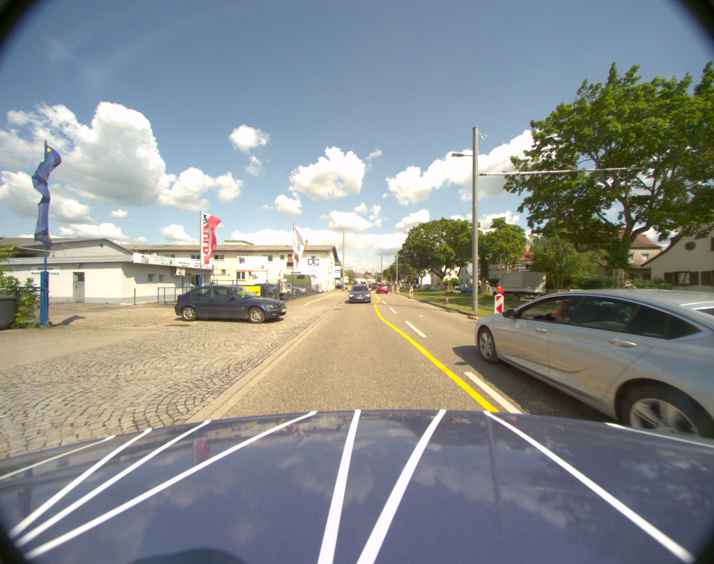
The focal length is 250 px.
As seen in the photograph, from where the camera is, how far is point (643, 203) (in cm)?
1790

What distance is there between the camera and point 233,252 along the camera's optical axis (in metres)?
44.3

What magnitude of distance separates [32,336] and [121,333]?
7.69 feet

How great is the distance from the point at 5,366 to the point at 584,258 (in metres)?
40.8

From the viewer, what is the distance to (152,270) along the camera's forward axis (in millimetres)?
18390

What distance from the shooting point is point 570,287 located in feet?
106

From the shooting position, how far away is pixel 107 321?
10877mm

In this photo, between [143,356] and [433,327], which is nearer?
[143,356]

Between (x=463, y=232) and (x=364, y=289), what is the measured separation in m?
17.1

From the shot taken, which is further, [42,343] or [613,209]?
[613,209]

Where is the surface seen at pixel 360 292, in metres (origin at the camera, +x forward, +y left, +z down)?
(20.57, -0.18, 0.67)

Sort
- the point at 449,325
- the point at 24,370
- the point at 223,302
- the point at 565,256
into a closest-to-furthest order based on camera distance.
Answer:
the point at 24,370, the point at 223,302, the point at 449,325, the point at 565,256

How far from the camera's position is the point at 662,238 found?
1788 cm

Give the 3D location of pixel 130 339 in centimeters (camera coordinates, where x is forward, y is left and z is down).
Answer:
(732, 667, 158)

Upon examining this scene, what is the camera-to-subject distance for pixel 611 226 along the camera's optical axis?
52.5 ft

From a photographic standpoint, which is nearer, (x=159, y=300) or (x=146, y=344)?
(x=146, y=344)

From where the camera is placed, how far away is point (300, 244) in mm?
21898

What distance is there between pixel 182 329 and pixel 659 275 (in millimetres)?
39025

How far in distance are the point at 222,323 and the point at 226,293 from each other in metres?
1.35

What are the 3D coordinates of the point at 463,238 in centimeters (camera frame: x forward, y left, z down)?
(3042, -1276, -559)

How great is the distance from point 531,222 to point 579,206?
136 inches

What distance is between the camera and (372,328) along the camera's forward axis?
9264 millimetres

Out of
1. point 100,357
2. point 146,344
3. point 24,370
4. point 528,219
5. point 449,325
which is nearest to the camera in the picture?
point 24,370
